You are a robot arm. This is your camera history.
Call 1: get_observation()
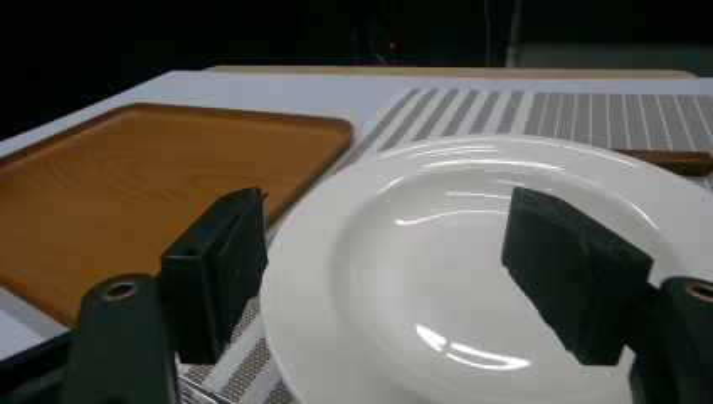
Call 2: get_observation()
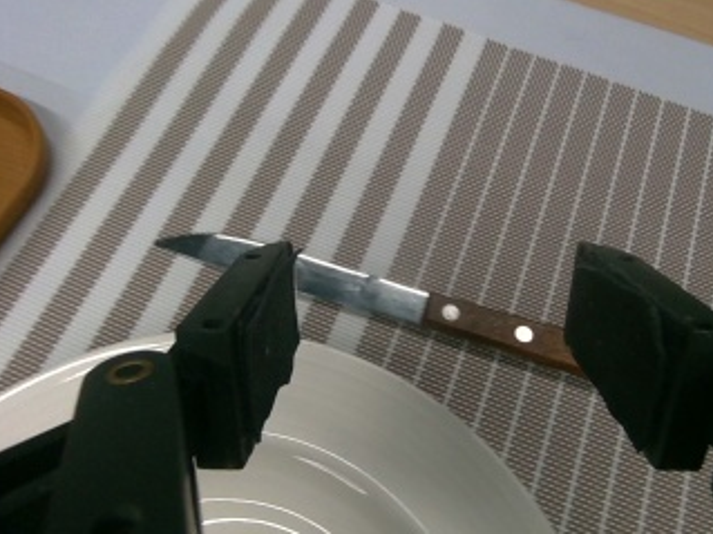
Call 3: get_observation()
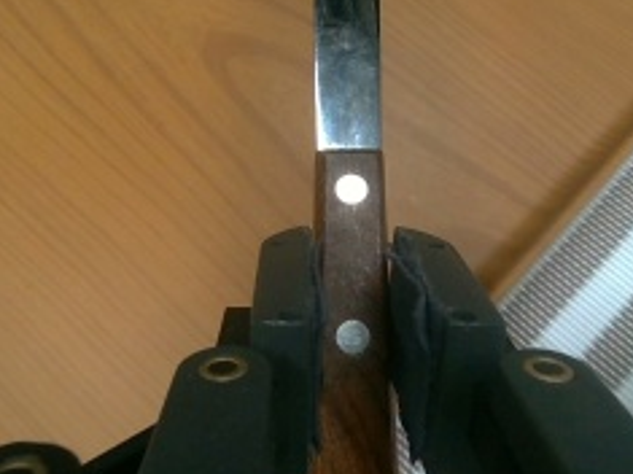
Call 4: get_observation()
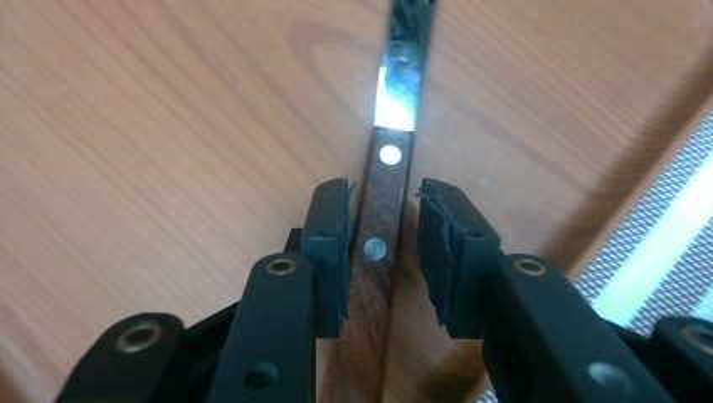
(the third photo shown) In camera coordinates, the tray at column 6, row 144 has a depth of 17.8 centimeters.
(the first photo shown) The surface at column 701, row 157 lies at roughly 24.0 centimeters from the camera.
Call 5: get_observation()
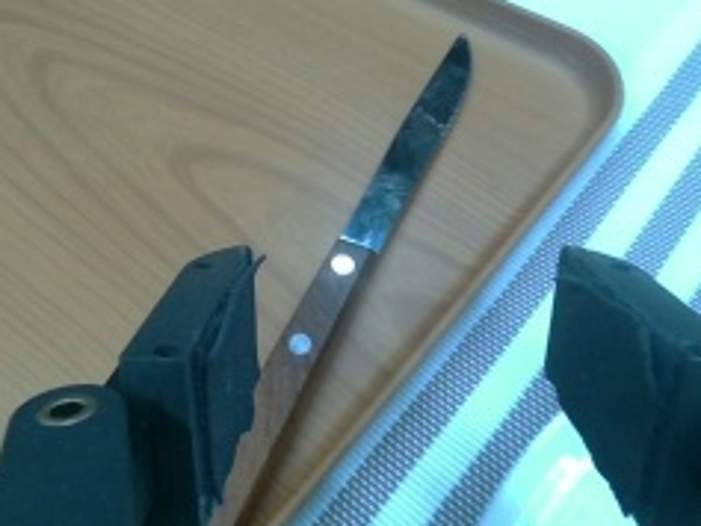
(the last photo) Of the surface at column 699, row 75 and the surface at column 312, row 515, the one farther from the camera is the surface at column 699, row 75.
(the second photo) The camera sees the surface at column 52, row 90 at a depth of 22.3 centimeters.
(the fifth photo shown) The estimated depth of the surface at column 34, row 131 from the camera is 23.9 centimeters.
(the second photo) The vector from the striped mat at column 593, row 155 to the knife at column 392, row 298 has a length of 11.2 centimeters.
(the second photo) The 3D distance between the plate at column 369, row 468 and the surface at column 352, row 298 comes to 6.6 centimeters.
